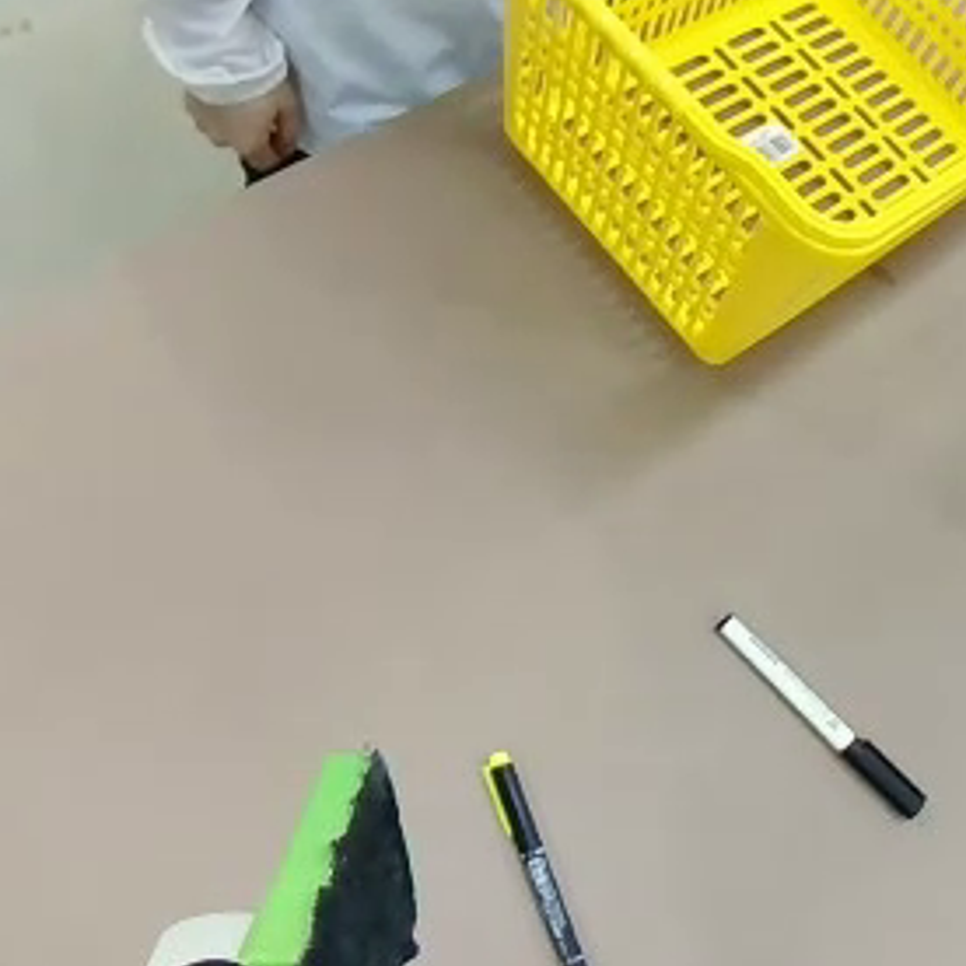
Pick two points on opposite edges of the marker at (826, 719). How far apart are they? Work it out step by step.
True span ≈ 13.7 cm
Opposite edges: (725, 618), (918, 811)
Span in pixels = √((918 − 725)² + (811 − 618)²) = 273 px
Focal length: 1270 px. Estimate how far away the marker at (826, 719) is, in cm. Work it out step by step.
Depth = focal length × true span ÷ span in pixels = 1270 × 13.7 ÷ 273 = 63.7 cm
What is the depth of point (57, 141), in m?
1.666
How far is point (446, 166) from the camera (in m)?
0.702
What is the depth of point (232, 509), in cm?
57.9
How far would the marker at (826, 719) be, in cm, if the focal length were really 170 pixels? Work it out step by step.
Depth = focal length × true span ÷ span in pixels = 170 × 13.7 ÷ 273 = 8.5 cm
